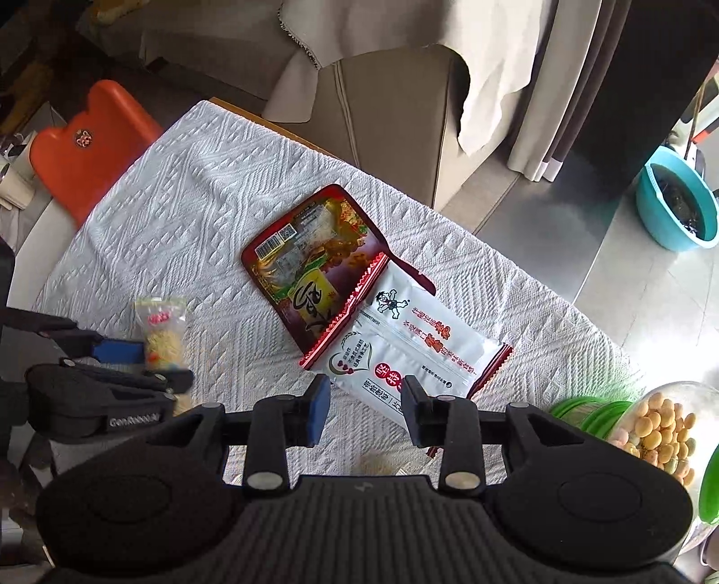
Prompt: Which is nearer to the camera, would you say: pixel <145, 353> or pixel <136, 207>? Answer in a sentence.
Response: Pixel <145, 353> and pixel <136, 207> differ in depth, and the closer of them is pixel <145, 353>.

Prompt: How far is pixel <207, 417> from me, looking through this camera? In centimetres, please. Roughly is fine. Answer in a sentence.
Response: Along the camera's viewing axis, pixel <207, 417> is 8 centimeters out.

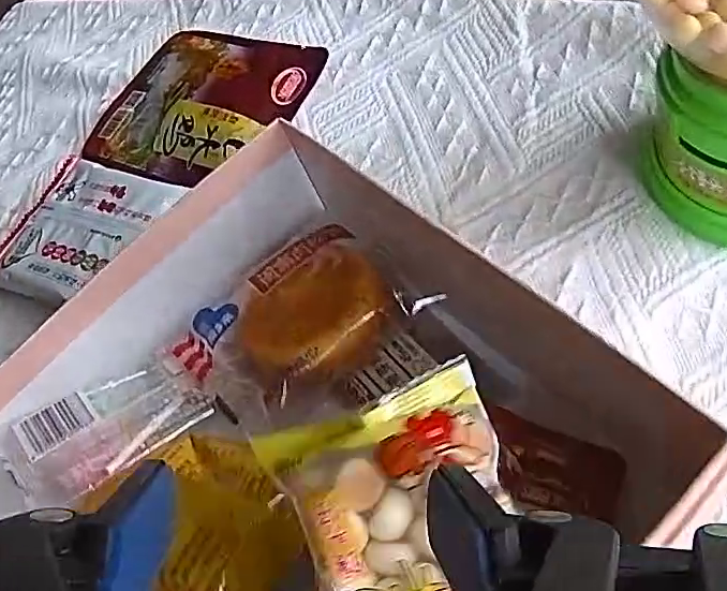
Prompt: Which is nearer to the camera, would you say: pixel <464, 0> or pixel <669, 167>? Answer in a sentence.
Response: Pixel <464, 0> and pixel <669, 167> differ in depth, and the closer of them is pixel <669, 167>.

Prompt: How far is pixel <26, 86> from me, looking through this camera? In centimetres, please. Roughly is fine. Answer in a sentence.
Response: Along the camera's viewing axis, pixel <26, 86> is 49 centimeters out.

